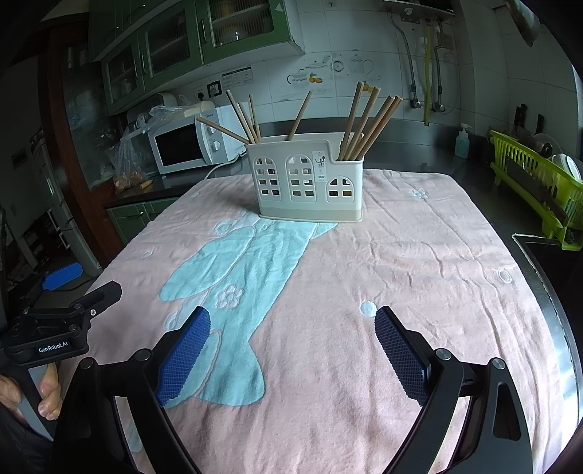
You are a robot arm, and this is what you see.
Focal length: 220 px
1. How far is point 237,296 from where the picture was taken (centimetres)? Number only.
28.1
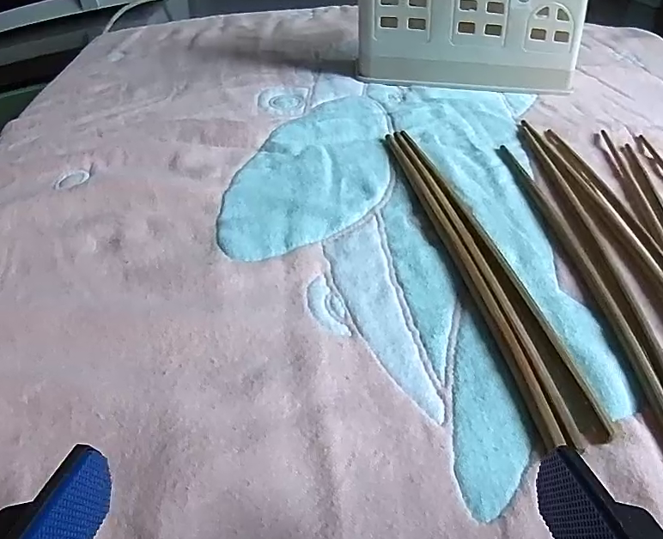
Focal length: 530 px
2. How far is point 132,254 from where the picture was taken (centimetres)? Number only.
26.2
